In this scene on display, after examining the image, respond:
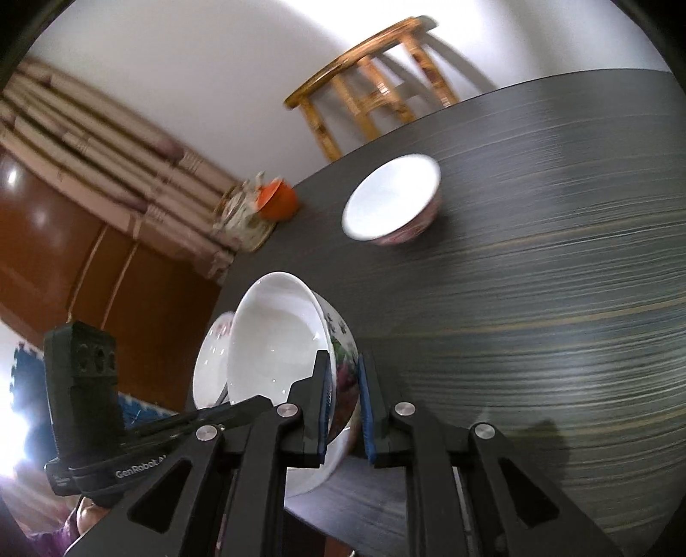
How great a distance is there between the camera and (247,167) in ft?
2.926

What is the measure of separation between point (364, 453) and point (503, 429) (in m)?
0.118

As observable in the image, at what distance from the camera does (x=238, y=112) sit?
0.643 m

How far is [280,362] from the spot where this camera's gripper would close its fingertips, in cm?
6.7

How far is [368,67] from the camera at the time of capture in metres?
0.415

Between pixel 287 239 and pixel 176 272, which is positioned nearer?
pixel 287 239

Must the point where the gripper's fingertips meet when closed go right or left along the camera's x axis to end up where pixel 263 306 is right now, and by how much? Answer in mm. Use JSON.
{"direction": "left", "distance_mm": 54}

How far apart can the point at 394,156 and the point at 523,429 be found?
0.399 m

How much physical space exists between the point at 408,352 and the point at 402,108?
20.54 inches

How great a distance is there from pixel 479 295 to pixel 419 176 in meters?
0.145

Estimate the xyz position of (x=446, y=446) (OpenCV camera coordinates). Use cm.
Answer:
(3.1, 4.6, 6.2)

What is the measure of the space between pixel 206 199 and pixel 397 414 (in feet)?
3.520

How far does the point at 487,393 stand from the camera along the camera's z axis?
0.514 ft

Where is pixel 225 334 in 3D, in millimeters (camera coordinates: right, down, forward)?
(-205, 79, 434)

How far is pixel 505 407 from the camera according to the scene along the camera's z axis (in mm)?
143

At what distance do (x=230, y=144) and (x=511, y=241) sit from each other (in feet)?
3.075

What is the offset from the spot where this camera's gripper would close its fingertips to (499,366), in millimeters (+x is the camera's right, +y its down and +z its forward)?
(114, 19, 30)

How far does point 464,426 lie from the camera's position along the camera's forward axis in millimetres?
156

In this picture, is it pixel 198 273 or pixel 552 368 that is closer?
pixel 552 368

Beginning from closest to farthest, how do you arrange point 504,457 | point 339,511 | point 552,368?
1. point 504,457
2. point 552,368
3. point 339,511

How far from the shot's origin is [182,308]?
0.985m

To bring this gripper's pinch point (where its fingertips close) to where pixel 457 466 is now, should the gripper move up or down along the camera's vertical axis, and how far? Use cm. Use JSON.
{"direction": "down", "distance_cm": 1.8}

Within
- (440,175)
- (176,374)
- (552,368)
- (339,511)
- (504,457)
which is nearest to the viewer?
(504,457)

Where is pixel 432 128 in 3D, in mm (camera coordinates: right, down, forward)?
(147, -259, 346)

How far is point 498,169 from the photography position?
23.0 cm

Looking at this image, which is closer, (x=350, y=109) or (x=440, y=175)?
(x=440, y=175)

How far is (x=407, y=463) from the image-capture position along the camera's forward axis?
0.061m
